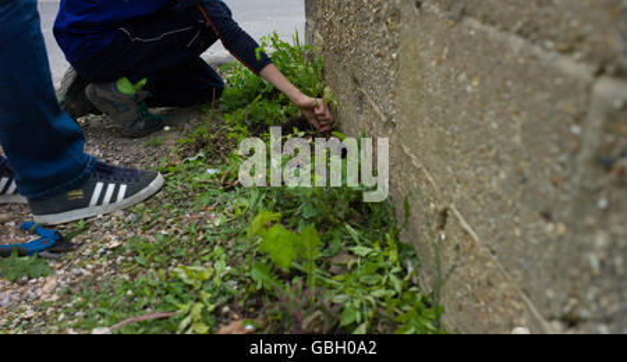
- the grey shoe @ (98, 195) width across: 9.1 centimeters
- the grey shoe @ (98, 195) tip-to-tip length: 25.5 centimeters
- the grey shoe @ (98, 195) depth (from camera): 114.5 centimeters
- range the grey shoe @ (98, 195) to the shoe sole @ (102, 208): 2.5 centimeters
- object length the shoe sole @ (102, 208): 27.0 centimeters
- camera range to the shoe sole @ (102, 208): 114.9 centimeters
